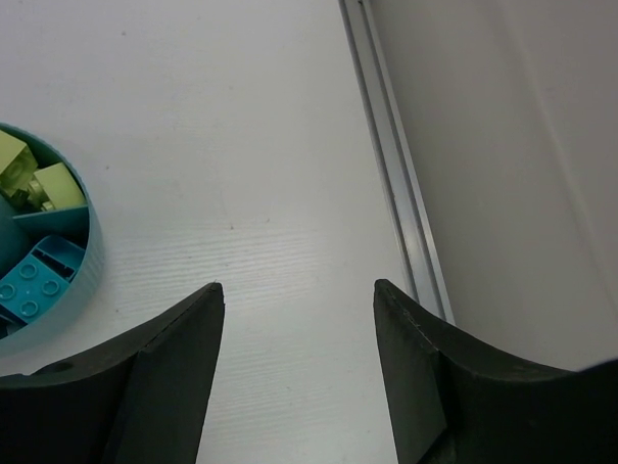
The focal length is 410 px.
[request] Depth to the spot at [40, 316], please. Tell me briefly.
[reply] Close to 23.8 cm.
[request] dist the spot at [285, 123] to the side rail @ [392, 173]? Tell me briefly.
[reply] Somewhere around 14.5 cm.
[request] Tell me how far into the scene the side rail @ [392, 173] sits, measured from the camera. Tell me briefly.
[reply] Somewhere near 49.4 cm.
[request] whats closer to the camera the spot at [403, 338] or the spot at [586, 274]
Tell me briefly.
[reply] The spot at [403, 338], I think.
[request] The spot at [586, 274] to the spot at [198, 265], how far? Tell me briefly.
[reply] It comes to 34.0 cm.
